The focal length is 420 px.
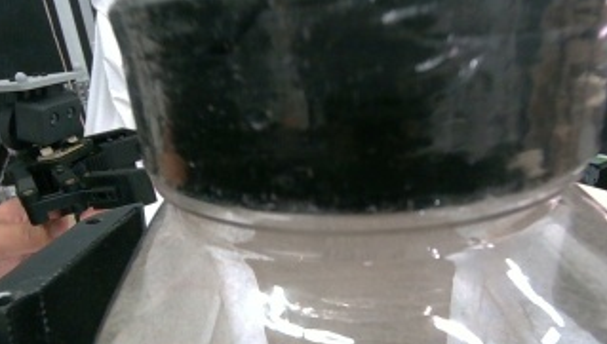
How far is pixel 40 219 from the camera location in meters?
0.24

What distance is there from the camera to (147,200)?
0.25m

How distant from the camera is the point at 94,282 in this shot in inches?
3.04

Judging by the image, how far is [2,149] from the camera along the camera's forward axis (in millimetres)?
299

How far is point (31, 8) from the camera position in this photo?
1475 millimetres

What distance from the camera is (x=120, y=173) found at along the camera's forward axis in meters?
0.25

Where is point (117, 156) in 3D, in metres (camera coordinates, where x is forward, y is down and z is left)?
(0.324, -0.012, 0.145)

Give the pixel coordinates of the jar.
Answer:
(404,251)

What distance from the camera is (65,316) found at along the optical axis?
0.228 ft

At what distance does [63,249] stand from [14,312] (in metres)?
0.02

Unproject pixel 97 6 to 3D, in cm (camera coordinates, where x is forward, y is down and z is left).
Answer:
(151.6, -59.1, 73.4)

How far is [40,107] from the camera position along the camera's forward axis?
0.28 m

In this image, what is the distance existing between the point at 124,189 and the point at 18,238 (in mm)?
94
